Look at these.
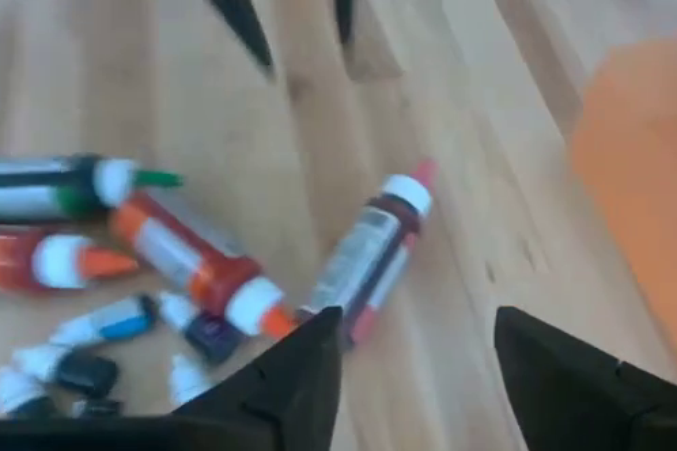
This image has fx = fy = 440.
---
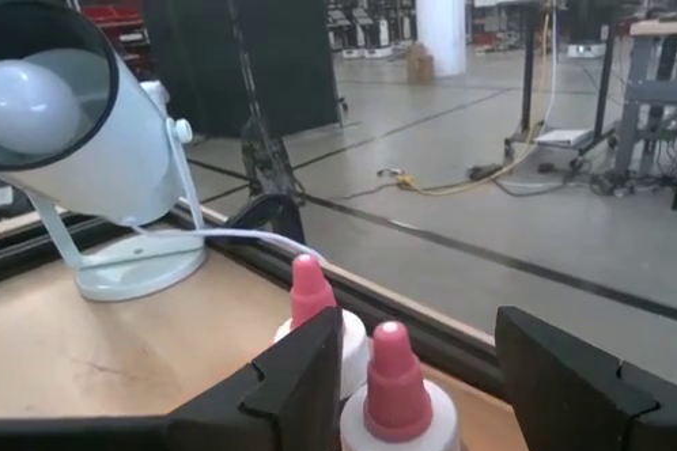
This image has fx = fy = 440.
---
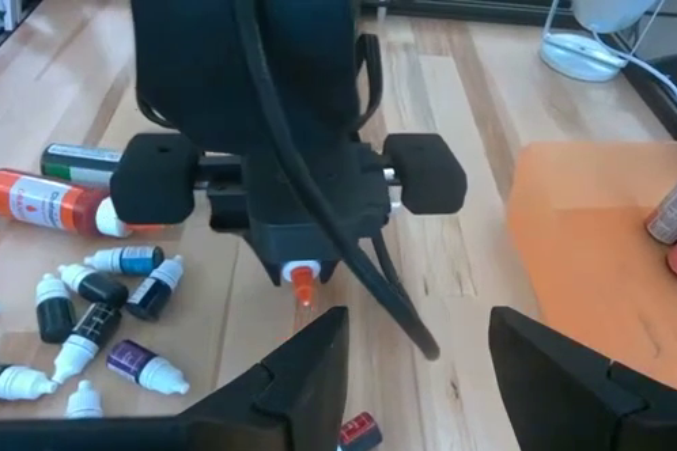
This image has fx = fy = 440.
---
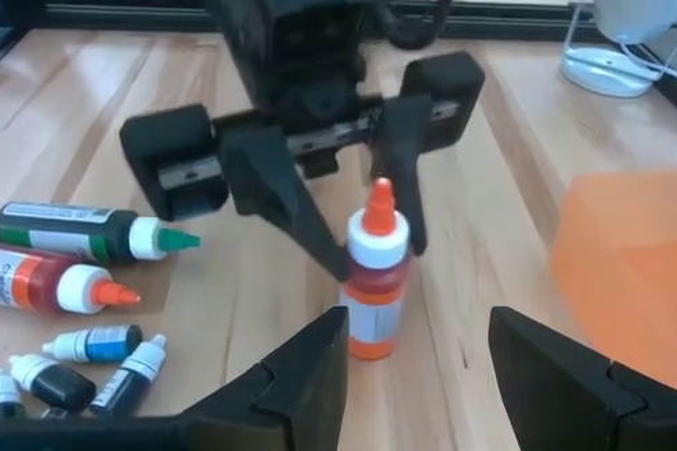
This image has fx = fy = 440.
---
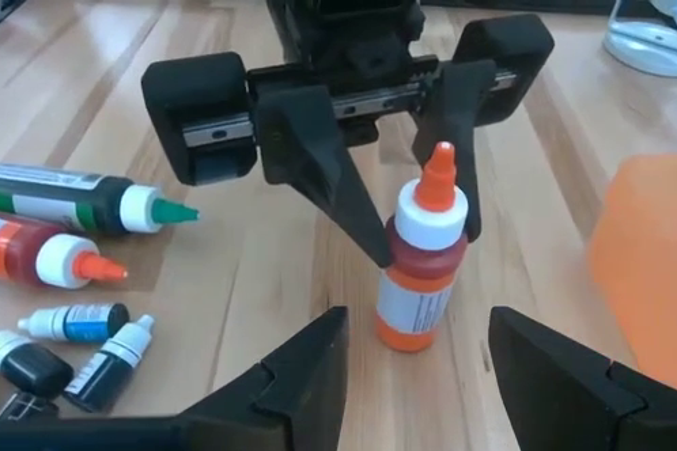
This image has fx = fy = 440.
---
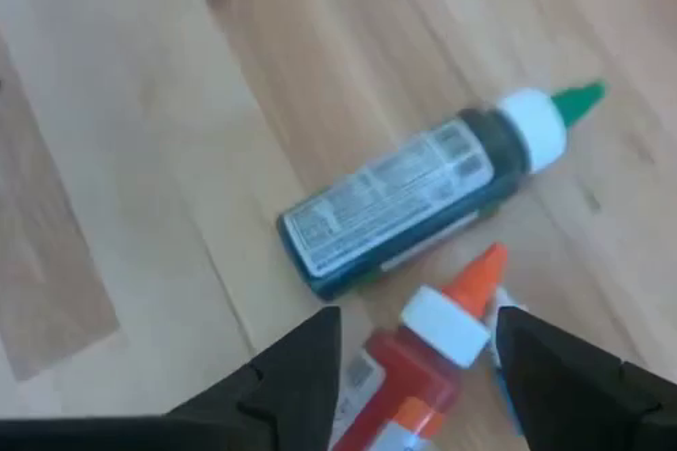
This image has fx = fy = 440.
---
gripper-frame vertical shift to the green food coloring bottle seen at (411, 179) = 3 cm up
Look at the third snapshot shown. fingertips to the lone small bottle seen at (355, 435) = 2 cm left, 12 cm down and 9 cm forward
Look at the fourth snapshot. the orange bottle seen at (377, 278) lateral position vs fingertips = 1 cm left
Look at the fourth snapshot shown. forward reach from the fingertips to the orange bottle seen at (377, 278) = 9 cm
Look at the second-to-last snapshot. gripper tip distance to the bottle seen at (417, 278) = 7 cm
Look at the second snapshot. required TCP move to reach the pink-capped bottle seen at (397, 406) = 1 cm left, 1 cm down and 2 cm back
